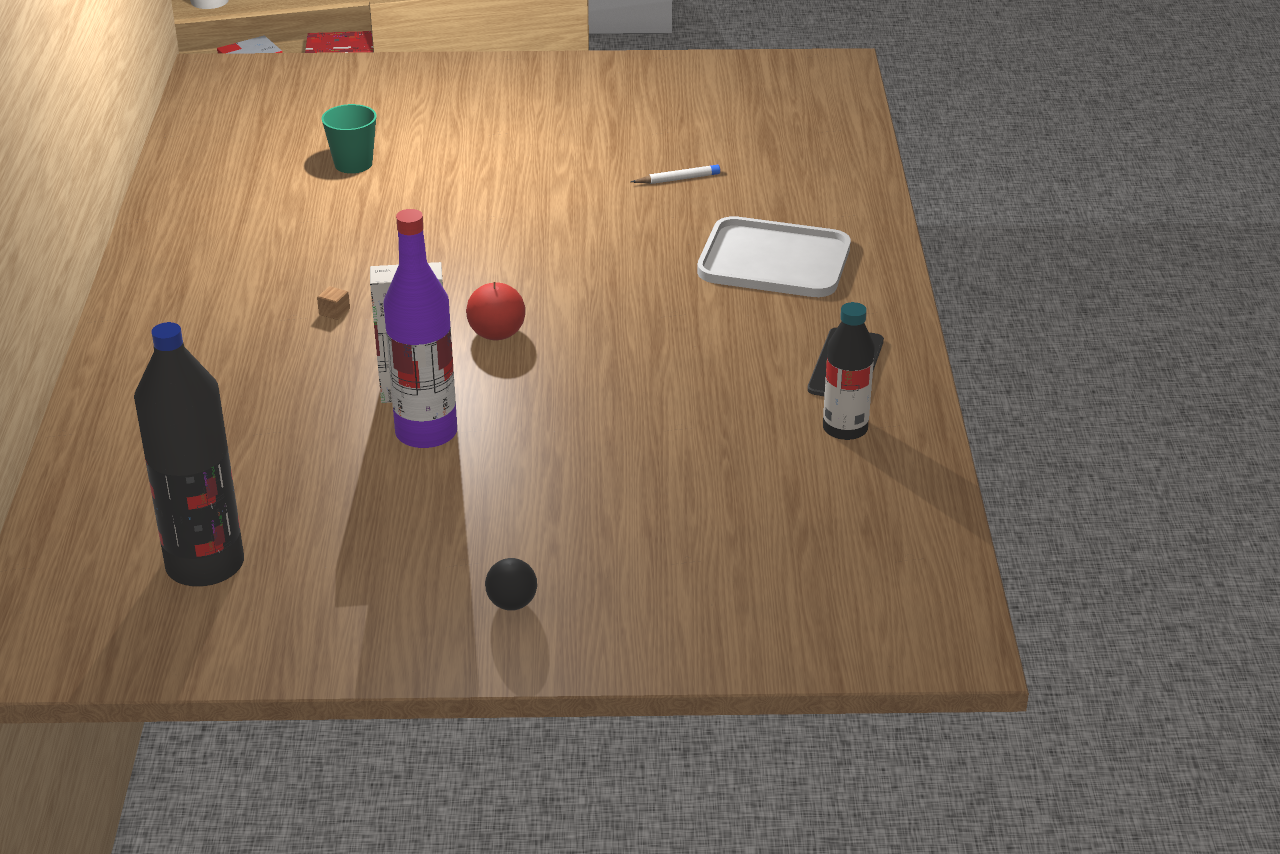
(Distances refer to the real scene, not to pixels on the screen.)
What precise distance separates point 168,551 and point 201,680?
0.575ft

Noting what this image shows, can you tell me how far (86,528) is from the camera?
2355 millimetres

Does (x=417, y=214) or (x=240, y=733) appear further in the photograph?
(x=240, y=733)

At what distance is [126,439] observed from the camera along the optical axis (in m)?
2.491

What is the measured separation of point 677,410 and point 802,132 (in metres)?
0.741

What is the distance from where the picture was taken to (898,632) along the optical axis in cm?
221.1

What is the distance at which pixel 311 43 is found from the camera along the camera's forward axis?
3.557 metres

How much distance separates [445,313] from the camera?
7.837ft

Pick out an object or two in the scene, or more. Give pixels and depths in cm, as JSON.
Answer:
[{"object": "block", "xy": [333, 303], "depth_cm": 268.5}, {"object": "tray", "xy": [774, 256], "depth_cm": 282.0}]

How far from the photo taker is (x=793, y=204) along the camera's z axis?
115.69 inches

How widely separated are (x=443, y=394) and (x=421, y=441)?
0.226ft

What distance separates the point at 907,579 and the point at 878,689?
0.595ft

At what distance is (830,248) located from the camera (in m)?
2.836

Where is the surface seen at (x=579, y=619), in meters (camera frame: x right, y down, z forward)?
(-0.066, 0.208, 2.228)

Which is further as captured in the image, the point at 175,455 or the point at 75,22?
the point at 75,22

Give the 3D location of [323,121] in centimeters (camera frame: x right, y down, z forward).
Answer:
(-45.8, -44.2, 297.7)

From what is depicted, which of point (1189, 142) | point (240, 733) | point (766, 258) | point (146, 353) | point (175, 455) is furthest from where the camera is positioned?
point (1189, 142)

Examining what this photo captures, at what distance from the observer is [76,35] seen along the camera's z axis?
2.702 metres
